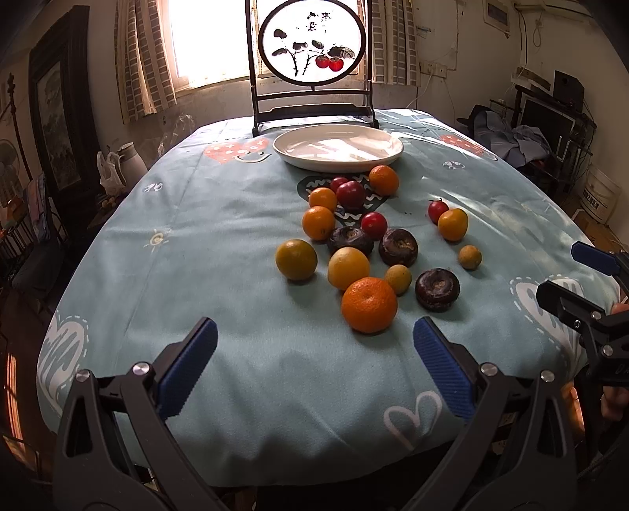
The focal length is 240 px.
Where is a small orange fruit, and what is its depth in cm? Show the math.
Pixel: (370, 302)
Edge pixels: (344, 318), (394, 293)
Apparent size = √((394 − 344)² + (318 − 293)²) = 56 px
True size ≈ 4.3 cm
Distance = focal length × true size / apparent size = 240 × 4.3 / 56 = 18.4 cm
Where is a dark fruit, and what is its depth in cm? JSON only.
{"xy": [437, 288], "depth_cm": 19.3}
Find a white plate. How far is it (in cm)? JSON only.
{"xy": [322, 147], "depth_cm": 47.8}
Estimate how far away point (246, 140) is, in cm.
54.9
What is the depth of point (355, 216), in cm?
30.9
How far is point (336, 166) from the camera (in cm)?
35.9
